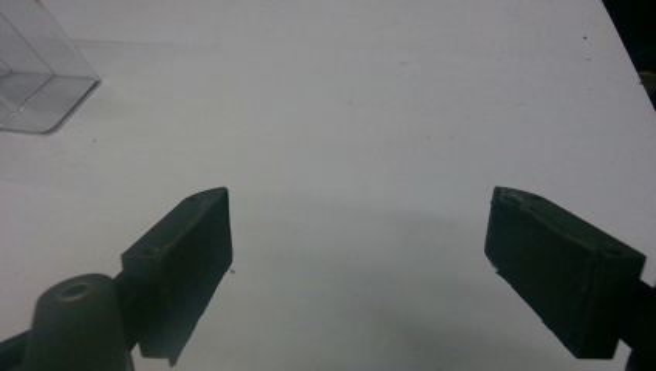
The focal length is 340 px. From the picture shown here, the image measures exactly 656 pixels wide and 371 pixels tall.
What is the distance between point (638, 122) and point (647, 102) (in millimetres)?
20

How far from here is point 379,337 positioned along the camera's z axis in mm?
127

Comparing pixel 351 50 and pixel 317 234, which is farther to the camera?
pixel 351 50

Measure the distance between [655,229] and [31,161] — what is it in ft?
1.057

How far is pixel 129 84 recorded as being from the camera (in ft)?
0.766

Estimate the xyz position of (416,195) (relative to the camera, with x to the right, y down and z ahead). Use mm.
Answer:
(44, 5, 163)

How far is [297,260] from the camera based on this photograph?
148 mm

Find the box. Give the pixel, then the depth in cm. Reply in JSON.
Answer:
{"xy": [34, 85], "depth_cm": 23.0}

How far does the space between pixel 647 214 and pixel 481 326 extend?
0.096m

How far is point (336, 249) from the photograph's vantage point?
0.491ft

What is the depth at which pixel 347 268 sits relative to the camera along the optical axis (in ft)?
0.473

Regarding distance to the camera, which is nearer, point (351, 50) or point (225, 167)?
point (225, 167)

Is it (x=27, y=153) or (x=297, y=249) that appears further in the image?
(x=27, y=153)

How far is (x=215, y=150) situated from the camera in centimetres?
19.1

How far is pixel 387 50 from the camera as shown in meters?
0.232

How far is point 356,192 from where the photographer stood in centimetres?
16.6

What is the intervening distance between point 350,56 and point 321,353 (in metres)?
0.187

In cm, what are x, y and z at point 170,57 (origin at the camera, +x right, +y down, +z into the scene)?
(-11.6, -9.6, 24.9)
